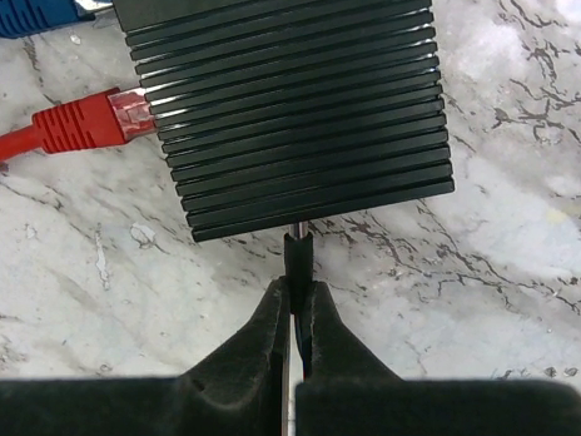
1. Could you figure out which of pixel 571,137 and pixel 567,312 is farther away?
pixel 567,312
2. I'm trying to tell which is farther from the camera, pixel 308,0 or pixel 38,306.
pixel 38,306
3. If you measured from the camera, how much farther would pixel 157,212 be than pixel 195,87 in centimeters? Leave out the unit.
3.9
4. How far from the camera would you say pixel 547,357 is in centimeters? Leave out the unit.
16.4
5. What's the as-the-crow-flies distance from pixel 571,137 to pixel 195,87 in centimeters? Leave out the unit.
10.3
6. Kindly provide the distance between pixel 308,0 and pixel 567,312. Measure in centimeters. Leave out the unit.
12.8
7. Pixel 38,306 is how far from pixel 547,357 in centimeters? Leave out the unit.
17.5
